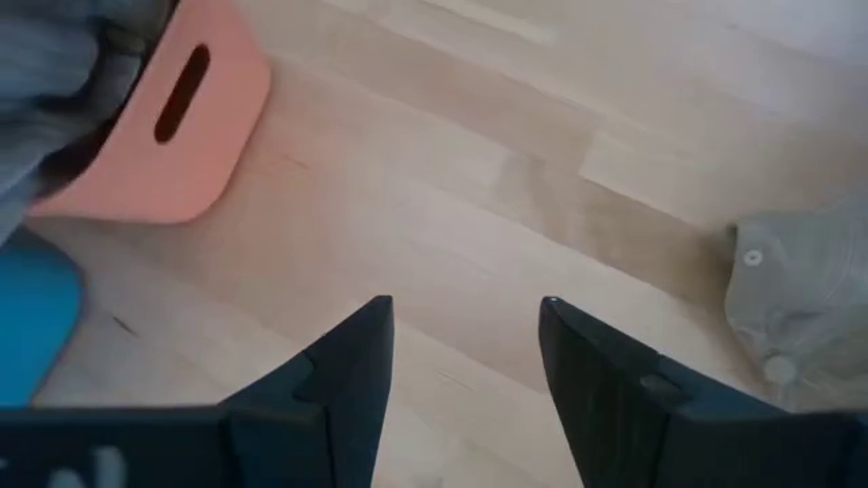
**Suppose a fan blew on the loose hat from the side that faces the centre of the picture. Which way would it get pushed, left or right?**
right

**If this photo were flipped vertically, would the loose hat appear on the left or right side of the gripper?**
right

